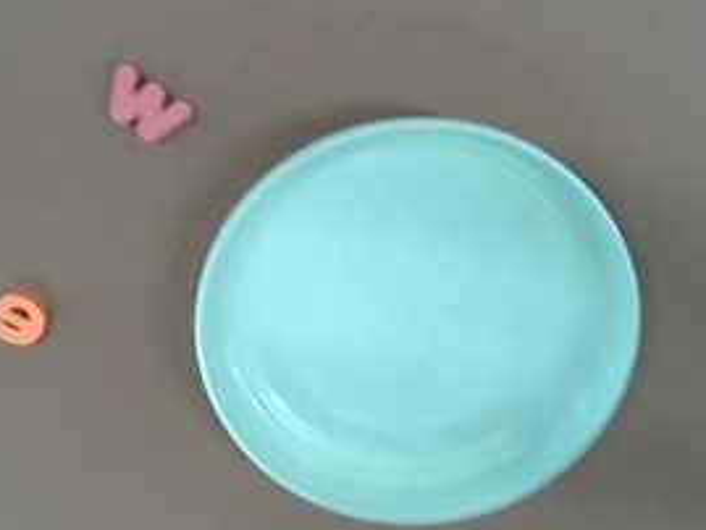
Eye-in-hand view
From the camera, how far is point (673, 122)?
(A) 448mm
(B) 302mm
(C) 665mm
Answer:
A
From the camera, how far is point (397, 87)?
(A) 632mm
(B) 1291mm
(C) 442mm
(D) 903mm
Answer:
C
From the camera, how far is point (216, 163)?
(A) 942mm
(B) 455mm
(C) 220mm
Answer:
B
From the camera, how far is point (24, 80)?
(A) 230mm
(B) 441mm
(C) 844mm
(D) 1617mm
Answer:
B
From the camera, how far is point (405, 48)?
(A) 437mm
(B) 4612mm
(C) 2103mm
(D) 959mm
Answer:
A
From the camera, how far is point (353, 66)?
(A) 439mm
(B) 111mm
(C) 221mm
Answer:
A
